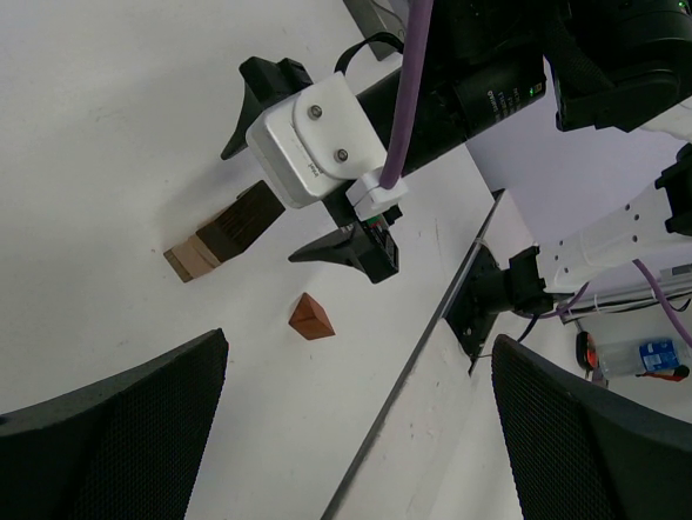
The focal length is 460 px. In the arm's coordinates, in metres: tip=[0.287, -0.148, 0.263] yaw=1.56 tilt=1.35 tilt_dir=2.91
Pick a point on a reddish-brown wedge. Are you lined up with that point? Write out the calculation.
Reddish-brown wedge: pixel (311, 318)
Where the gripper would land, going straight down: (102, 402)
Error right in the image ≈ 0.153 m
Error up in the image ≈ 0.092 m
Image right, in the arm's axes = (cos(yaw), sin(yaw)) = (cos(1.56), sin(1.56)) = (0.011, 1.000)
Image up, in the arm's axes = (-sin(yaw), cos(yaw)) = (-1.000, 0.011)
Move = error right · image right + error up · image up = 0.153 · (0.011, 1.000) + 0.092 · (-1.000, 0.011) = (-0.090, 0.154) m
Target = tip + move = (0.287, -0.148) + (-0.090, 0.154) = (0.197, 0.006) m
Distance to move = √((-0.090)² + 0.154²) = 0.178 m
Lined up (within 0.02 m)? 0.178 ≥ 0.02, so no
